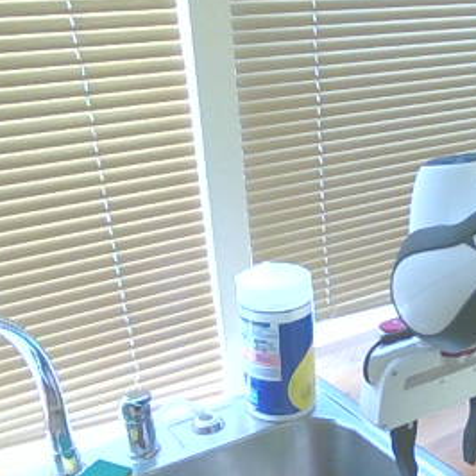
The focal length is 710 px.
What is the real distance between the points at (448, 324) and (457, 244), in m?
0.062
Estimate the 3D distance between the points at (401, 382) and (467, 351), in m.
0.073
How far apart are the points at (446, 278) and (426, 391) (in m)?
0.213
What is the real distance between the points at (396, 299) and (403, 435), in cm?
21.2
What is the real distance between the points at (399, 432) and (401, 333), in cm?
11.3
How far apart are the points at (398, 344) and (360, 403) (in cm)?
7.2
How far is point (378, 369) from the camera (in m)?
0.677
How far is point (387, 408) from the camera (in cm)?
68.8
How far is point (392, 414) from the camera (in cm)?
69.5
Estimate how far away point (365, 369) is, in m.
0.678
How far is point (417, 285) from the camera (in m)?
0.540
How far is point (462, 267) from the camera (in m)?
0.512
